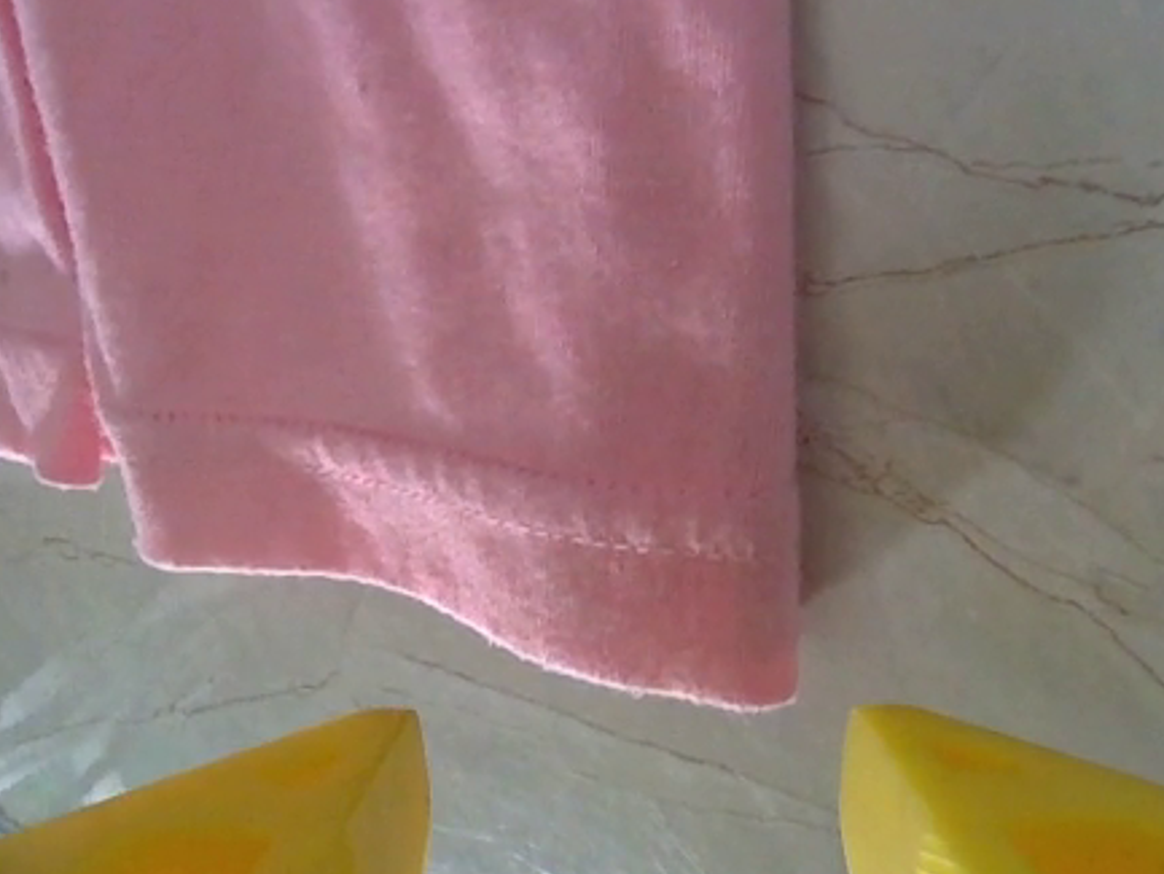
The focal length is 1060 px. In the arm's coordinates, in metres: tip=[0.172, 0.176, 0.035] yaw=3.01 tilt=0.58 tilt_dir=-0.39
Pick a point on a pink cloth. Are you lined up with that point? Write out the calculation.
Pink cloth: pixel (278, 98)
Going straight down, the gripper lands at: (732, 652)
Offset right in the picture ≈ -0.065 m
Offset up in the picture ≈ 0.054 m
Picture right, in the arm's axes = (cos(yaw), sin(yaw)) = (cos(3.01), sin(3.01)) = (-0.991, 0.131)
Picture up, in the arm's axes = (-sin(yaw), cos(yaw)) = (-0.131, -0.991)
Move = offset right · picture right + offset up · picture up = -0.065 · (-0.991, 0.131) + 0.054 · (-0.131, -0.991) = (0.057, -0.062) m
New position = tip + move = (0.172, 0.176) + (0.057, -0.062) = (0.229, 0.114) m
Length of the move = √(0.057² + (-0.062)²) = 0.084 m
Lined up (within 0.02 m)? 0.084 ≥ 0.02, so no
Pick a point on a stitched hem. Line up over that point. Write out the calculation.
Stitched hem: pixel (611, 595)
Going straight down, the gripper lands at: (732, 652)
Offset right in the picture ≈ -0.014 m
Offset up in the picture ≈ 0.003 m
Picture right, in the arm's axes = (cos(yaw), sin(yaw)) = (cos(3.01), sin(3.01)) = (-0.991, 0.131)
Picture up, in the arm's axes = (-sin(yaw), cos(yaw)) = (-0.131, -0.991)
Move = offset right · picture right + offset up · picture up = -0.014 · (-0.991, 0.131) + 0.003 · (-0.131, -0.991) = (0.013, -0.005) m
New position = tip + move = (0.172, 0.176) + (0.013, -0.005) = (0.185, 0.171) m
Length of the move = √(0.013² + (-0.005)²) = 0.014 m
Lined up before the move (within 0.02 m)? 0.014 < 0.02, so yes
